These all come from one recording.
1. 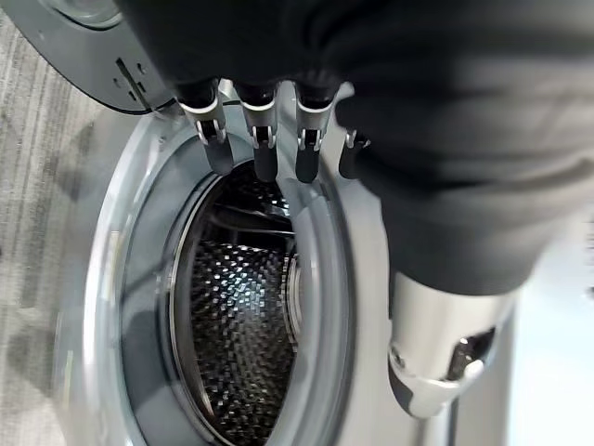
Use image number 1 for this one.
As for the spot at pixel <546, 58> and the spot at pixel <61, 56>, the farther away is the spot at pixel <61, 56>.
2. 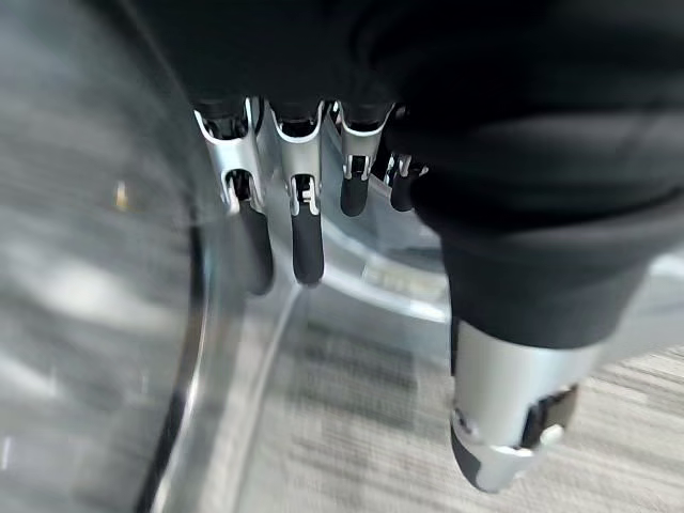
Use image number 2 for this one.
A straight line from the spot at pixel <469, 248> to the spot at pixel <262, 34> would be 2.2in long.
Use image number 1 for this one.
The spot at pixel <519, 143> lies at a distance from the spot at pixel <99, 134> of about 26.5in.
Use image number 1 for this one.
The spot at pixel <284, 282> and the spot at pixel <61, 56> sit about 21.6in from each other.
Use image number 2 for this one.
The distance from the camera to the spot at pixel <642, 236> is 2.0in.
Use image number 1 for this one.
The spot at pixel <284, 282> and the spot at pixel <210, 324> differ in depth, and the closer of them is the spot at pixel <210, 324>.
